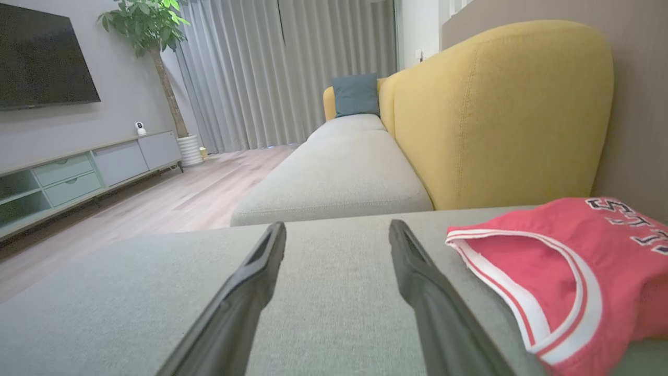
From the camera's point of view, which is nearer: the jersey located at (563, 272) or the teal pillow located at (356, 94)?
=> The jersey
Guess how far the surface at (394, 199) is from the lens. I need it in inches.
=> 25.6 inches
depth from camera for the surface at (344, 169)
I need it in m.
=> 0.823 meters
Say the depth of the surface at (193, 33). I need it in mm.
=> 3418 millimeters
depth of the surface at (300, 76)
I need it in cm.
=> 352.2 centimeters
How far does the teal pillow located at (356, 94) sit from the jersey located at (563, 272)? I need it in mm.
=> 2716 millimeters
